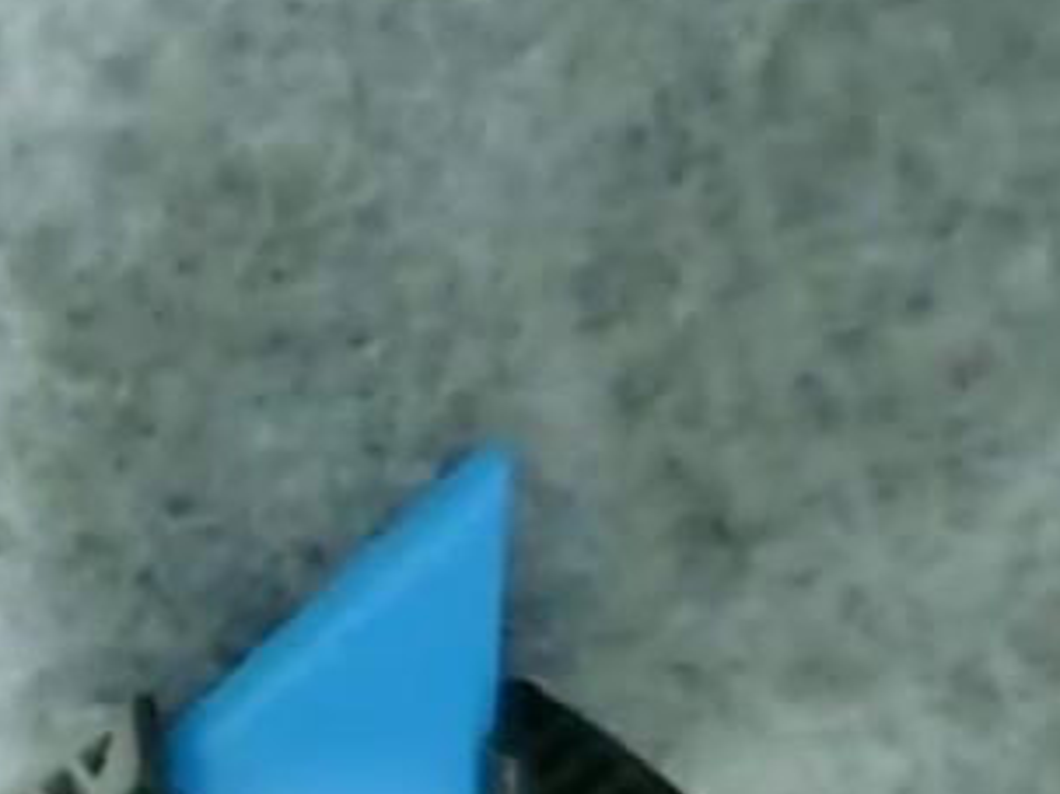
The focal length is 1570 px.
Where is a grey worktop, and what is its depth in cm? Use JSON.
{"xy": [830, 117], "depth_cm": 11.2}
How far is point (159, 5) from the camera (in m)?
0.109
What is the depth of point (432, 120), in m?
0.112
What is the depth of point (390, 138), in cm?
11.2
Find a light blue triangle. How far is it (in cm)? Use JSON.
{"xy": [383, 750], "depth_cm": 11.7}
